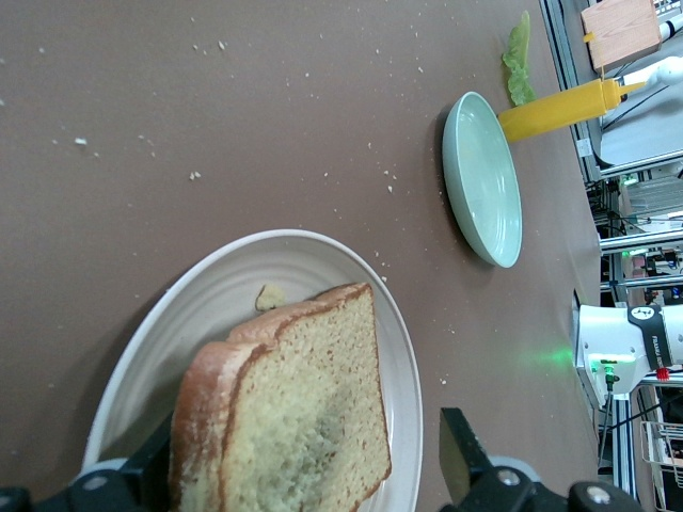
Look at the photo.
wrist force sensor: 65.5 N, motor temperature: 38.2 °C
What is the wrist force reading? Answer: 65.5 N
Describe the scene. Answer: A brown tabletop scattered with crumbs holds a pale plate with thick sliced bread, a light green-blue bowl, a yellow squeeze bottle and a piece of green lettuce. Dark gripper parts show at the bottom edge. Behind the table are metal framing, cables and a white robot arm with a green glow.
Compute the depth of the surface at <276, 489> in camera coordinates. Answer: Approximately 159 mm.
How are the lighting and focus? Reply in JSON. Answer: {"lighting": "fairly even indoor light", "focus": "mostly sharp"}
How far into the scene is the surface at <414, 347>, counting from the camera? Answer: Approximately 326 mm.
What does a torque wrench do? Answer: It lets you tighten a bolt or nut to a specific torque.
distance from camera to the surface at <625, 473>? Answer: Approximately 1291 mm.
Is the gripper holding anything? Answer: The gripper's fingers are on either side of the bread, but it isn't clear whether they are touching it.
What is the distance between the camera and the point at <286, 422>? Answer: Approximately 169 mm.
